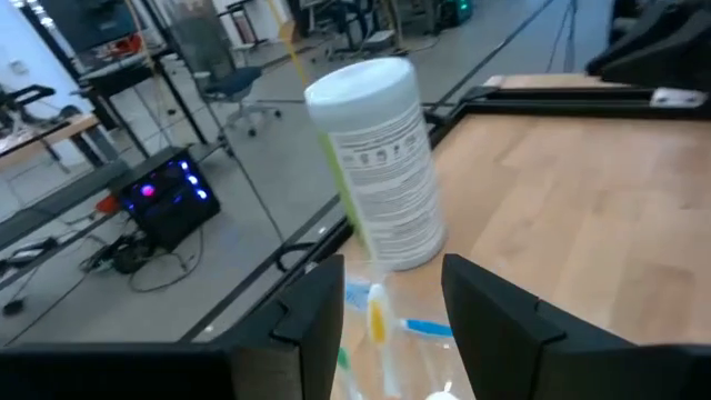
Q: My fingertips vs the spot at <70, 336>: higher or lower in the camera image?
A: higher
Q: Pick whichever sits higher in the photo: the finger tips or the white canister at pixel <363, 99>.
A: the white canister at pixel <363, 99>
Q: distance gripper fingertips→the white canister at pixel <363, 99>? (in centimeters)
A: 21.9
